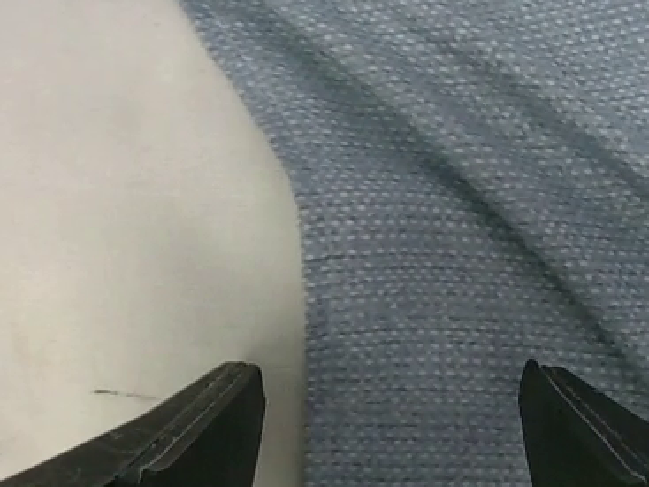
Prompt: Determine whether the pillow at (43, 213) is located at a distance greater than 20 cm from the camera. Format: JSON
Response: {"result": false}

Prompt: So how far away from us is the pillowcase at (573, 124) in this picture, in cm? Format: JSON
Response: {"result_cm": 13.9}

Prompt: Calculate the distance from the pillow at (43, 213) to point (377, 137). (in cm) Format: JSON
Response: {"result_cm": 7.6}

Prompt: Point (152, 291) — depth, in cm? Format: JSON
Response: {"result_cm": 15.9}

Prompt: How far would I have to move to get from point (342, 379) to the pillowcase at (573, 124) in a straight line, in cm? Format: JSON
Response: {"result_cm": 7.0}

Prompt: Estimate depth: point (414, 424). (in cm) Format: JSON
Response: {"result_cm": 14.3}

